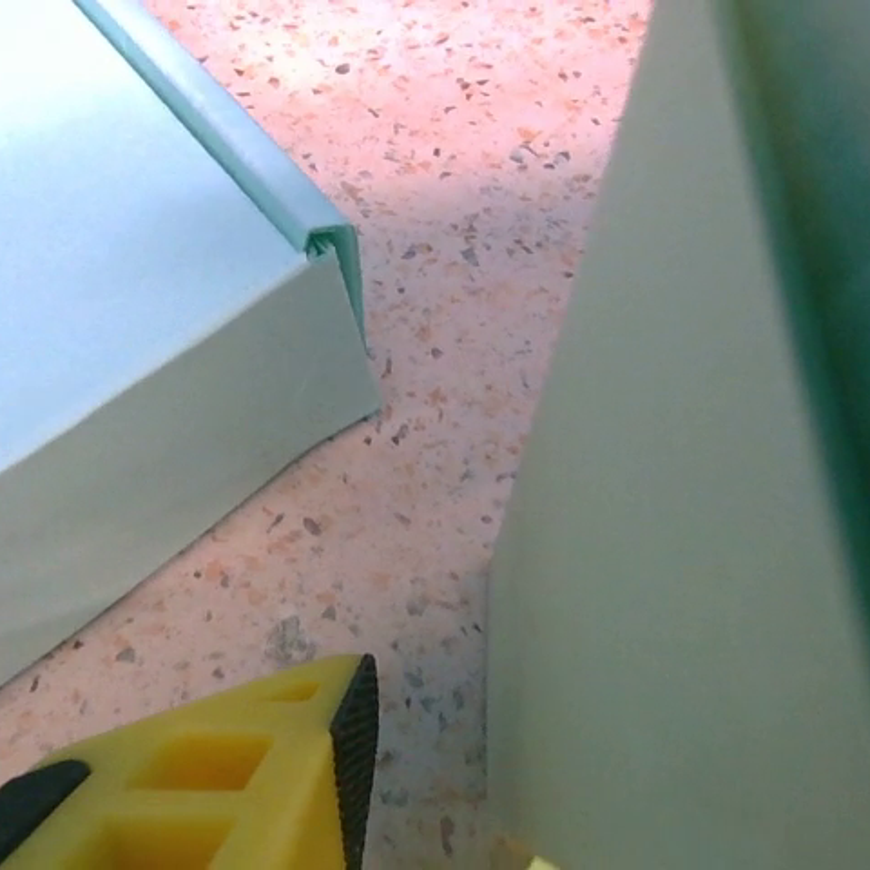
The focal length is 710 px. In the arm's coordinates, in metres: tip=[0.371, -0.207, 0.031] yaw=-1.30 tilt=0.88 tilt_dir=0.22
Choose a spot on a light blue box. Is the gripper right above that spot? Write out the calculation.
Light blue box: pixel (53, 272)
Going straight down, the gripper lands at: (453, 700)
Gap right in the picture ~ -0.052 m
Gap up in the picture ~ 0.047 m
Picture right, in the arm's axes = (cos(yaw), sin(yaw)) = (cos(-1.30), sin(-1.30)) = (0.267, -0.964)
Picture up, in the arm's axes = (-sin(yaw), cos(yaw)) = (0.964, 0.267)
Move = gap right * picture right + gap up * picture up = -0.052 * (0.267, -0.964) + 0.047 * (0.964, 0.267) = (0.031, 0.063) m
Goal = tip + move = (0.371, -0.207) + (0.031, 0.063) = (0.402, -0.144) m
Length of the move = sqrt(0.031**2 + 0.063**2) = 0.070 m
Lined up (within 0.02 m)? 0.070 >= 0.02, so no
